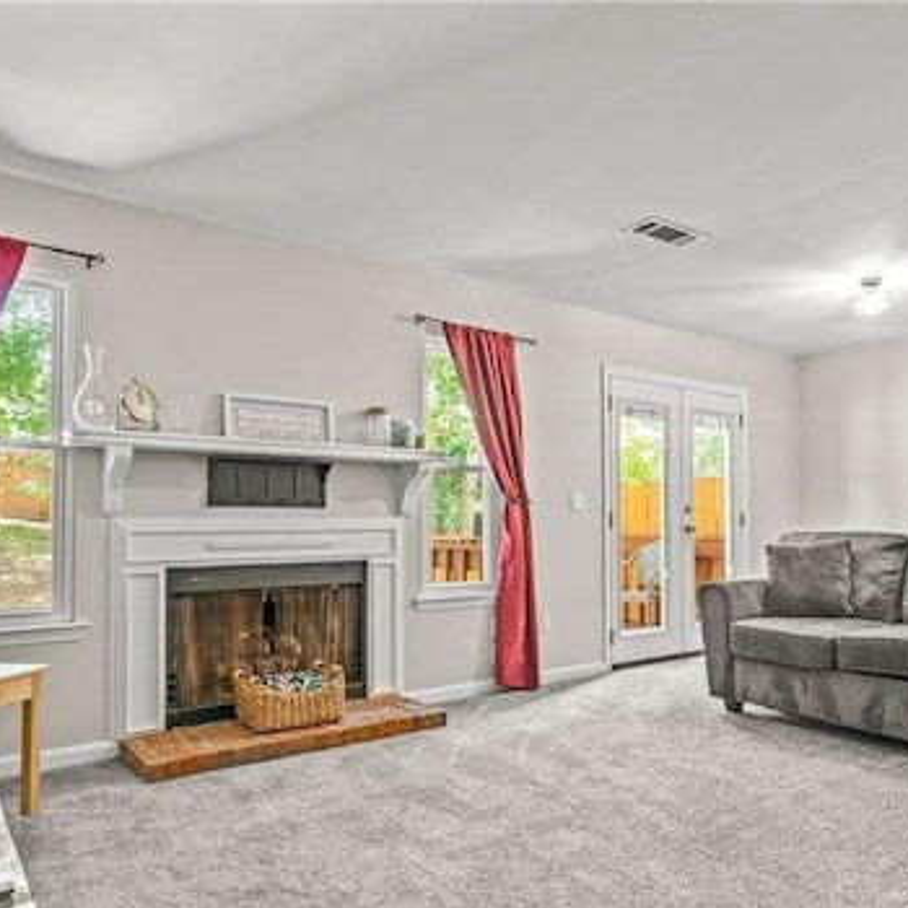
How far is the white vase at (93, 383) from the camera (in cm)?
341.0
